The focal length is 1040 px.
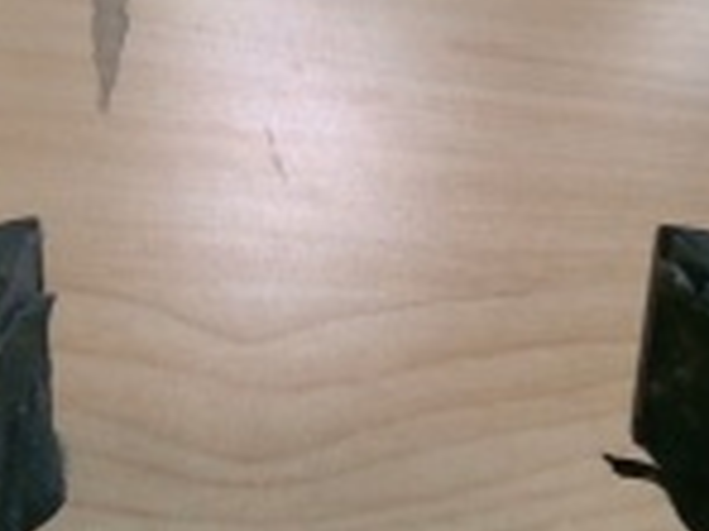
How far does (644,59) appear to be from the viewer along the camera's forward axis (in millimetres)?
289

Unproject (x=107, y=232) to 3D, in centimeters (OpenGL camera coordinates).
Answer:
(-4.5, 0.6, -18.3)

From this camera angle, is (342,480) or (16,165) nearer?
(342,480)

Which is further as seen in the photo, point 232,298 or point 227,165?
point 227,165

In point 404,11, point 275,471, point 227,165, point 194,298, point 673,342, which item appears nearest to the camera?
point 673,342

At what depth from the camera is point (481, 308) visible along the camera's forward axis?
19.3 cm

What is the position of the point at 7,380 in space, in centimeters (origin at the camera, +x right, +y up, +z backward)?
(-2.9, -1.0, -8.3)

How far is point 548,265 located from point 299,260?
0.05m

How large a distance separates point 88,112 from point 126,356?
2.67 inches

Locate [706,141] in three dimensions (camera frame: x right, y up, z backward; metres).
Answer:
(0.084, 0.030, -0.263)

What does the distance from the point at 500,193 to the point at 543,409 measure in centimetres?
6.0

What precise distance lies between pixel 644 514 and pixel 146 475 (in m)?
0.08

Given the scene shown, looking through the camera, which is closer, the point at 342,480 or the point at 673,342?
the point at 673,342

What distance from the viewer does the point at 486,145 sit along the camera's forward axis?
9.29 inches

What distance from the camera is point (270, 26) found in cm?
25.4

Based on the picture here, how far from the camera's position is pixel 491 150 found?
0.772 ft

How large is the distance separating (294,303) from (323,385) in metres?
0.02

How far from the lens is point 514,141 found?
241 millimetres

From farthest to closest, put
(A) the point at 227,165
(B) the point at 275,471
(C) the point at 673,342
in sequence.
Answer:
1. (A) the point at 227,165
2. (B) the point at 275,471
3. (C) the point at 673,342

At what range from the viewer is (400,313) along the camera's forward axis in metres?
0.19

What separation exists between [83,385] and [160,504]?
2.4 cm

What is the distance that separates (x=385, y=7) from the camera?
0.28m

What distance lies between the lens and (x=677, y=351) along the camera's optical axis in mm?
100
